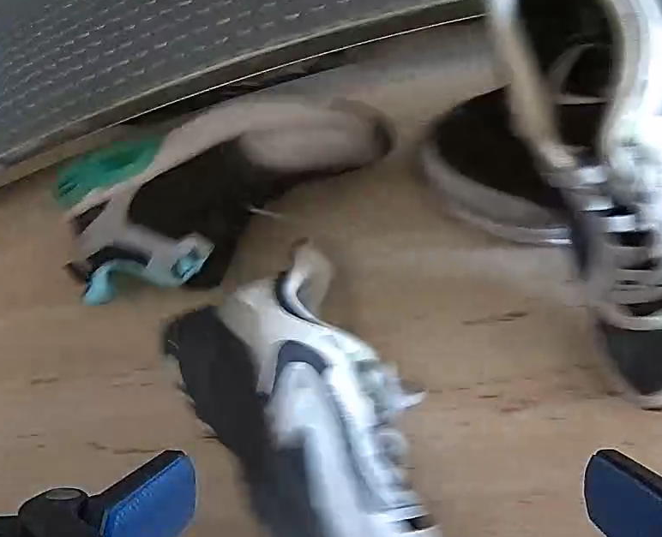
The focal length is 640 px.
Need the closer of the spot at pixel 87,440 and the spot at pixel 3,222 to the camera.
The spot at pixel 87,440.
please estimate depth for the spot at pixel 496,535
32.1cm.
the spot at pixel 242,532 vs the spot at pixel 132,108, which is further away
The spot at pixel 132,108.
How far off is the spot at pixel 362,145 from the spot at pixel 132,108?
20.7cm.
what is distance of the spot at pixel 362,145 to the camera
38.4cm.
